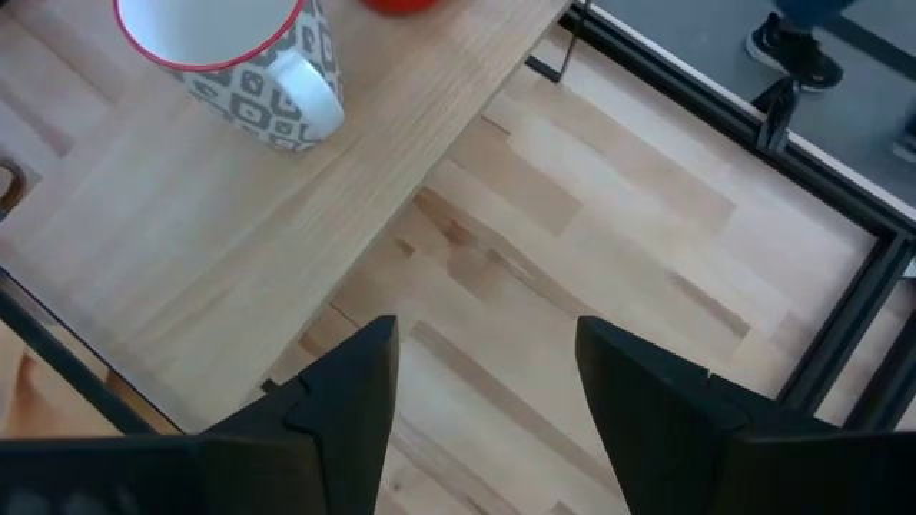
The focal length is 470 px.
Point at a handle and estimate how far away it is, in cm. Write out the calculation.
Pixel: (304, 85)
Edge pixels: (281, 55), (336, 129)
Apparent size = √((336 − 281)² + (129 − 55)²) = 92 px
Real size ≈ 4.0 cm
Depth = focal length × real size / apparent size = 470 × 4.0 / 92 = 20.4 cm
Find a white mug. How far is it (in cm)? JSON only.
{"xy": [246, 49], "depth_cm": 19.2}
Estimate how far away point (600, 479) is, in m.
0.388
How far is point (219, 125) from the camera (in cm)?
29.5
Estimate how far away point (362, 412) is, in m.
0.073
